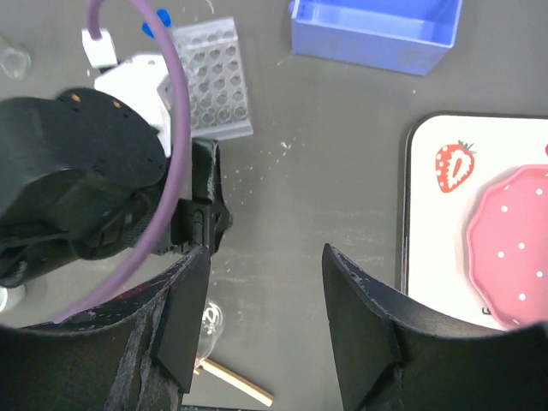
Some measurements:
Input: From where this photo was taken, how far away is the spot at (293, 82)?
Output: Relative to the camera, the spot at (293, 82) sits at a depth of 41.7 cm.
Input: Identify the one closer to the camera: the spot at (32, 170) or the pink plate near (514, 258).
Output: Of the spot at (32, 170) and the pink plate near (514, 258), the shallower in depth is the spot at (32, 170).
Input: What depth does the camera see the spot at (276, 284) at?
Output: The z-distance from the camera to the spot at (276, 284) is 39.4 cm.
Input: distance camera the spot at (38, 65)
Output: The range from the camera to the spot at (38, 65) is 43.9 cm.
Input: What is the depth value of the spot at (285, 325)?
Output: Along the camera's viewing axis, the spot at (285, 325) is 38.9 cm out.
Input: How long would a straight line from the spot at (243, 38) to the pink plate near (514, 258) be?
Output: The distance of the spot at (243, 38) from the pink plate near (514, 258) is about 41.6 cm.
